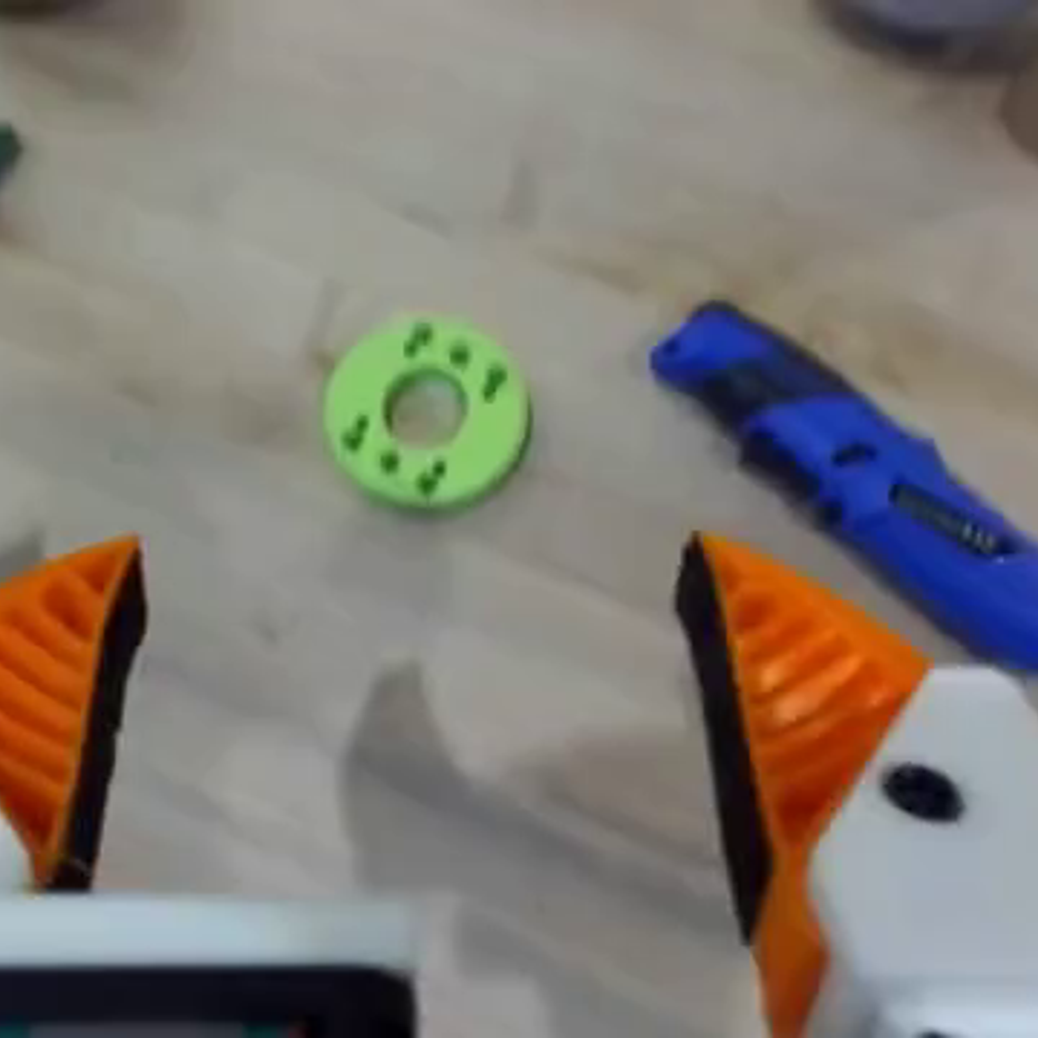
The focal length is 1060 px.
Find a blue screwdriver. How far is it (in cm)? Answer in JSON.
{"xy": [872, 491], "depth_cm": 40.9}
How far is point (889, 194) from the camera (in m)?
0.48
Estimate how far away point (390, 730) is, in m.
0.45
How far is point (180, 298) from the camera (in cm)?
50.4
